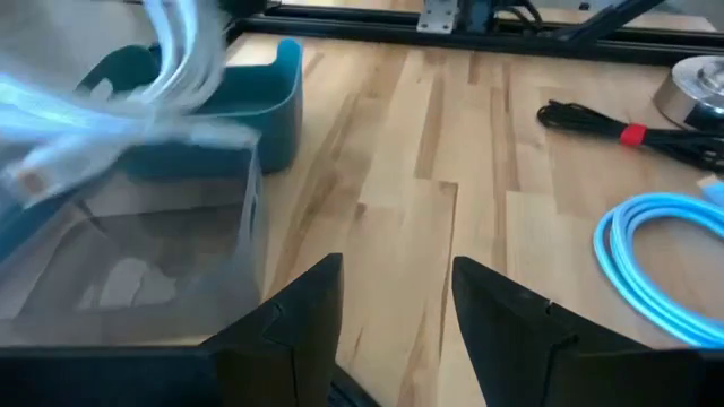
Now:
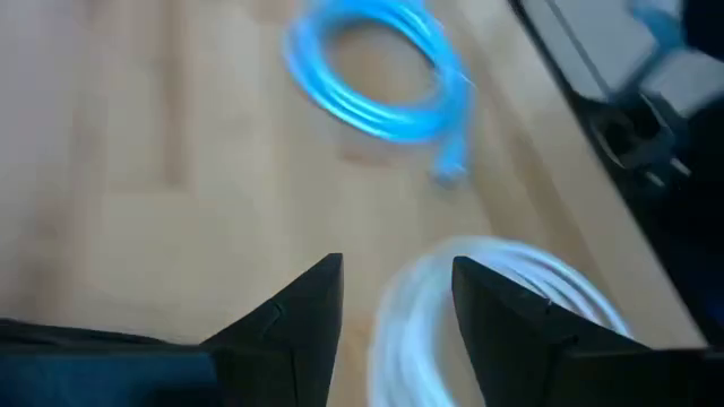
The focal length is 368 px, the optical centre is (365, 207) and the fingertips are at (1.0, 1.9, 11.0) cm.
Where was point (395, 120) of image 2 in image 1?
[722, 337]
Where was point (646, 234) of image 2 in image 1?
out of view
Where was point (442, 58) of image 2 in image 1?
out of view
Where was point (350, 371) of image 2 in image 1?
out of view
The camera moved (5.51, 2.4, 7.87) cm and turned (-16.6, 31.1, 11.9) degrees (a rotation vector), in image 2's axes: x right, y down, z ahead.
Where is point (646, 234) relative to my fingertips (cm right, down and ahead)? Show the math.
In image 1: out of view, so can't triangulate
Depth ≈ 28.0 cm
Right of the camera ≈ 21.7 cm
Down from the camera ≈ 2.1 cm
From the fingertips = (right, down, depth) - fingertips = (21.7, 2.1, 28.0) - (1.0, 1.9, 11.0) = (20.7, 0.2, 17.0) cm
Would the fingertips close on that exact spot? no
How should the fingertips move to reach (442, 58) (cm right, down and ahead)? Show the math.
In image 1: out of view, so can't triangulate
Depth ≈ 28.5 cm
Right of the camera = (x - centre x) * depth / focal length = (442 - 365) * 28.5 / 368 = 6.0 cm
Down from the camera = (y - centre y) * depth / focal length = (58 - 207) * 28.5 / 368 = -11.5 cm
From the fingertips = (right, down, depth) - fingertips = (6.0, -11.5, 28.5) - (1.0, 1.9, 11.0) = (5.0, -13.4, 17.5) cm
Would the fingertips close on that exact spot? no
